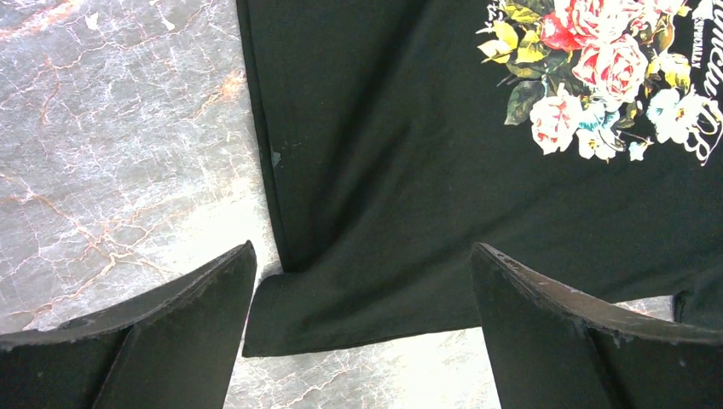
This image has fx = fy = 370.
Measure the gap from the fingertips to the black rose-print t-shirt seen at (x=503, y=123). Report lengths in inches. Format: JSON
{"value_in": 8.8}
